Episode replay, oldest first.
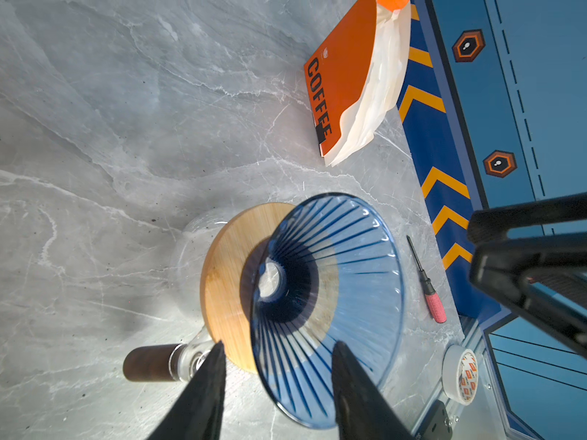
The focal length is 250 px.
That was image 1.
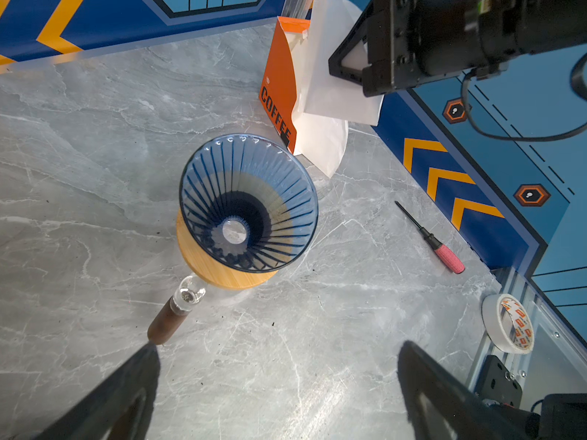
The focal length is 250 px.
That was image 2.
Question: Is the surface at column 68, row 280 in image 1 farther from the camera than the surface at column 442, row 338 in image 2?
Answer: No

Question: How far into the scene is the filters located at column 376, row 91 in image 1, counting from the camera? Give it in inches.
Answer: 10.7

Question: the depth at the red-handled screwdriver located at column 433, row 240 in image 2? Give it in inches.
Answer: 18.5

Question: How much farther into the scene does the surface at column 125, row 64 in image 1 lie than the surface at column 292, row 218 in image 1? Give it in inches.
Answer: 4.5

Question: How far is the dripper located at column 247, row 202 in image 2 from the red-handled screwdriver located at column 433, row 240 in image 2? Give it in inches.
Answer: 15.5

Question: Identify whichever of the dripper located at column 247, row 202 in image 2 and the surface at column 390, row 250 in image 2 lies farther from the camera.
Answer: surface at column 390, row 250 in image 2

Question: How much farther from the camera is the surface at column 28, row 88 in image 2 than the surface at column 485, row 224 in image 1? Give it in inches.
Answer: 6.4

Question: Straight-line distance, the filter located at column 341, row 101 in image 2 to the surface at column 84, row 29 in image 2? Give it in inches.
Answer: 15.5

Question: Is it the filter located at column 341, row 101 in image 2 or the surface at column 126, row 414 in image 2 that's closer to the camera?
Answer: surface at column 126, row 414 in image 2

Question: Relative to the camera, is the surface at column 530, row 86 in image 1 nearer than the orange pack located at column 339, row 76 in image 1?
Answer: No

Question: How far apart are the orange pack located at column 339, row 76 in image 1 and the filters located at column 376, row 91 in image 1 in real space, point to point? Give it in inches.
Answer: 2.0

